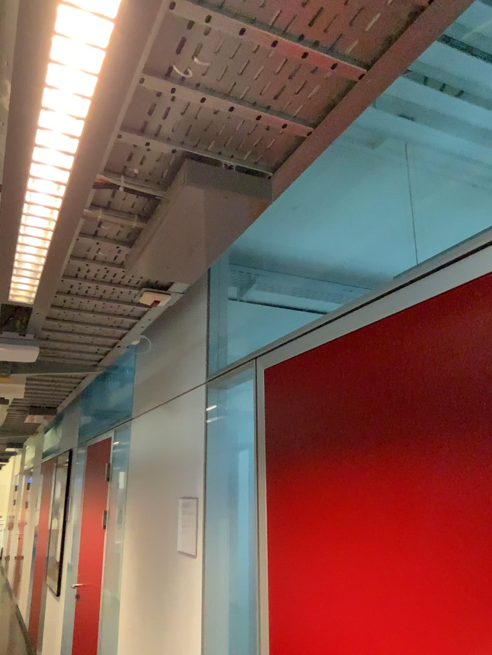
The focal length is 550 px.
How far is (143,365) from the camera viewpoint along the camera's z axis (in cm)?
324

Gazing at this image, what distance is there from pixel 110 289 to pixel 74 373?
1.29 metres

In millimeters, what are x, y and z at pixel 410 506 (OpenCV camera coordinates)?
(332, 375, 1101)

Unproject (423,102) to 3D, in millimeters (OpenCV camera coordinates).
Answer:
(778, -956, 2396)

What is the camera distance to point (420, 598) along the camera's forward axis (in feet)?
3.43

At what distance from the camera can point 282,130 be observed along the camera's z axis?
3.20 feet

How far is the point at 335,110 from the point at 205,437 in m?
1.55

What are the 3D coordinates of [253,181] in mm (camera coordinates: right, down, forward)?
(17, -269, 1060)

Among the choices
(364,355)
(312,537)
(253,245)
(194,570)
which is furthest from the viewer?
(253,245)

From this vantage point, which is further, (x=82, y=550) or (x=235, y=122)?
(x=82, y=550)

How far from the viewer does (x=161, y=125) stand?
0.95 meters

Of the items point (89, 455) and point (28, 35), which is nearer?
point (28, 35)

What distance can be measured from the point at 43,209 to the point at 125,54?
20.3 inches

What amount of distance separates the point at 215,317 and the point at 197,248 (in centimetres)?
109

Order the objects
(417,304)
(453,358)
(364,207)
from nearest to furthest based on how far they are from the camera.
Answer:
(453,358) → (417,304) → (364,207)

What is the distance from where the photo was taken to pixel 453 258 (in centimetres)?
108

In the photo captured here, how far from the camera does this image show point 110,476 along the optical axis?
160 inches

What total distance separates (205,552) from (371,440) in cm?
109

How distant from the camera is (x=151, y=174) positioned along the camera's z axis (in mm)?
1091

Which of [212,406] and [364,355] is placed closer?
[364,355]

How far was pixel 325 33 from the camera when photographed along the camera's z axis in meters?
0.77

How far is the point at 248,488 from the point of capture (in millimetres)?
2100

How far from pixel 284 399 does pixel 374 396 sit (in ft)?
1.41
